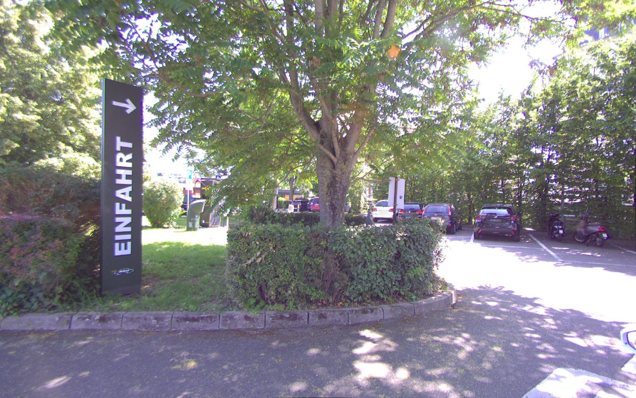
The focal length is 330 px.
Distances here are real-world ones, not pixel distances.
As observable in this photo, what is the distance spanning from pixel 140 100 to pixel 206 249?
4367 millimetres

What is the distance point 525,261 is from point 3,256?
10.3m

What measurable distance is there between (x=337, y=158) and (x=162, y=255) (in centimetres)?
437

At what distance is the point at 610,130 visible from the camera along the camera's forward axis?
11.0 m

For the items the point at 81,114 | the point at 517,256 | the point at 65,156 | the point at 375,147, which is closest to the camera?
the point at 375,147

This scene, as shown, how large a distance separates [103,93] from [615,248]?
1453 cm

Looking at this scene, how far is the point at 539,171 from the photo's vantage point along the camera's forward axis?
13.2 meters

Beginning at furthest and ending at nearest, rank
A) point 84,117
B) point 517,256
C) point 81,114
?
point 84,117, point 81,114, point 517,256

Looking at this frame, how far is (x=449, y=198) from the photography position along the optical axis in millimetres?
20735

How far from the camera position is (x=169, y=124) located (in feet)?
25.5

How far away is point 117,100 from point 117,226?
1.68 meters

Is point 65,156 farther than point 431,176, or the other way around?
point 431,176

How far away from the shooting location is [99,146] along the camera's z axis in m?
4.36

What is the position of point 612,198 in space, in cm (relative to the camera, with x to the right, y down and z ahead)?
(1188, -12, 1325)

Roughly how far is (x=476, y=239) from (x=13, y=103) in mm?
17799

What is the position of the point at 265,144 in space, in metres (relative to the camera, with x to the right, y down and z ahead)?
(-1.53, -1.52, 9.11)

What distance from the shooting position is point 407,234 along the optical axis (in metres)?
4.67

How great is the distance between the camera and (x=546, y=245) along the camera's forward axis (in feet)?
37.9

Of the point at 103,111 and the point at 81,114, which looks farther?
the point at 81,114

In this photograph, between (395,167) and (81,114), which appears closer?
(395,167)

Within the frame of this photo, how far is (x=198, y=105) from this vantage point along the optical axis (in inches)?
168

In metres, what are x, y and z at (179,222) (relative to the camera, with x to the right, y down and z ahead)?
(-7.21, 1.01, 16.67)

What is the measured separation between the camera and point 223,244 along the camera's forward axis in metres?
3.79
